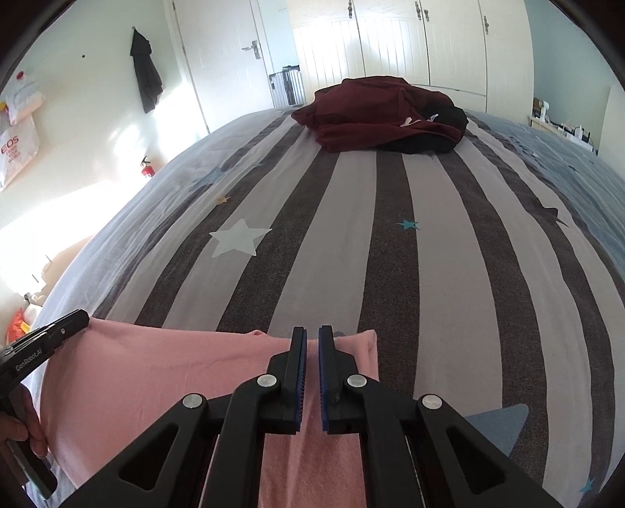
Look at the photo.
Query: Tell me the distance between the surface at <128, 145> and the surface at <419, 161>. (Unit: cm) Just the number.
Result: 205.2
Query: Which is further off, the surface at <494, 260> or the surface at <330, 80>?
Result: surface at <330, 80>
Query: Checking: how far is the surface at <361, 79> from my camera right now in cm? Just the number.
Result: 40.9
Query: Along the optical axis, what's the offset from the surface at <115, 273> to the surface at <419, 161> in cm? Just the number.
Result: 5.9
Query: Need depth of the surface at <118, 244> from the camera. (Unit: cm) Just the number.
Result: 30.6
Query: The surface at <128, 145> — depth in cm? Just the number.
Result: 127.9
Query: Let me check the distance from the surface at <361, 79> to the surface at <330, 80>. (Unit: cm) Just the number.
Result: 102.2
